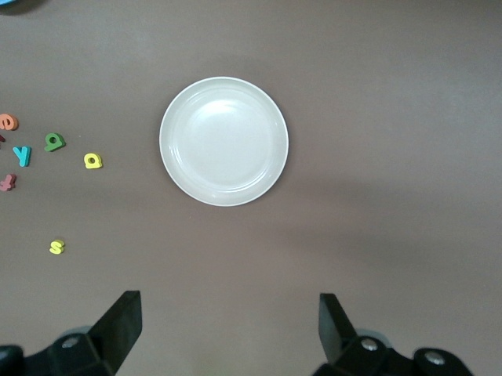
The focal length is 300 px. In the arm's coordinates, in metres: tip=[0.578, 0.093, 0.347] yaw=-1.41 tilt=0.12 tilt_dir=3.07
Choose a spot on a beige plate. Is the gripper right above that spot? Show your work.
Beige plate: pixel (223, 141)
Where the gripper would land: (250, 177)
Offset right in the image ≈ -0.040 m
Offset up in the image ≈ 0.058 m
Image right, in the arm's axes = (cos(yaw), sin(yaw)) = (cos(-1.41), sin(-1.41)) = (0.160, -0.987)
Image up, in the arm's axes = (-sin(yaw), cos(yaw)) = (0.987, 0.160)
Move = offset right × image right + offset up × image up = -0.040 × (0.160, -0.987) + 0.058 × (0.987, 0.160) = (0.051, 0.049) m
Target = tip + move = (0.578, 0.093) + (0.051, 0.049) = (0.629, 0.142) m
Length of the move = √(0.051² + 0.049²) = 0.071 m
Lined up (within 0.02 m)? 0.071 ≥ 0.02, so no
